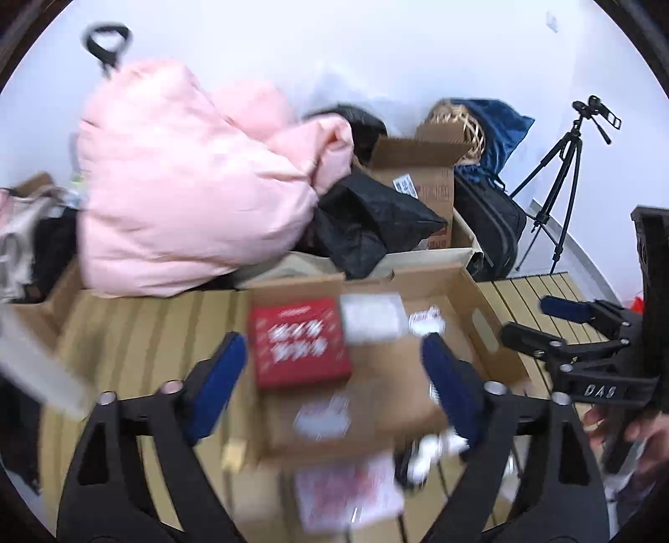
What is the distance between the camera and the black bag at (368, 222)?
37.7 cm.
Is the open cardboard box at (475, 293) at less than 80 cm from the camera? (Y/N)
Y.
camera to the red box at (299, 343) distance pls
28.0 cm.
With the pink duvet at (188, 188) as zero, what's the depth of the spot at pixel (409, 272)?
8.2 cm.
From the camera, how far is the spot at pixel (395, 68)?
57.1 cm.
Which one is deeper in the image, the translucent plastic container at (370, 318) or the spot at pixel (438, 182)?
The spot at pixel (438, 182).
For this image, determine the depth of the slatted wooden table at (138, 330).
29.2 cm.
